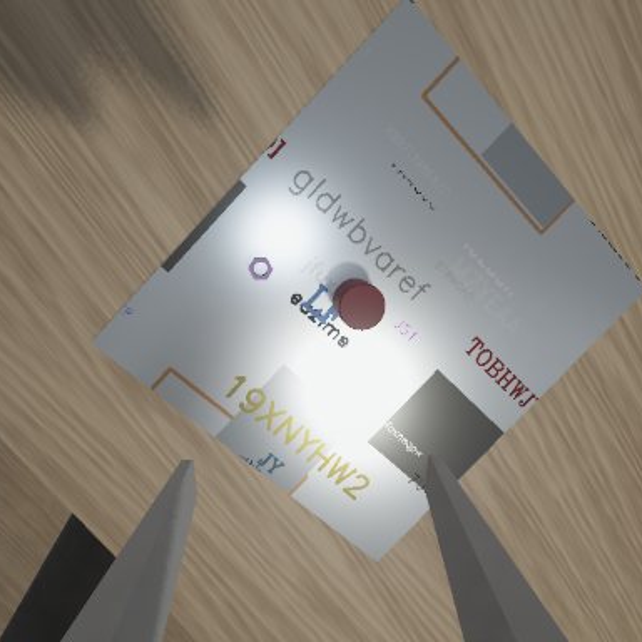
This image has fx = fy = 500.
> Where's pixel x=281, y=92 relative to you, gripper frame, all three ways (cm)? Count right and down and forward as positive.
-1.8, -11.2, 27.4
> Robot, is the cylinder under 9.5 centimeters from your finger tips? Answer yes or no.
No.
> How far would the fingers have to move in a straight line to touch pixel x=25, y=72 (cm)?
33.8
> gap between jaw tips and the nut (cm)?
24.5
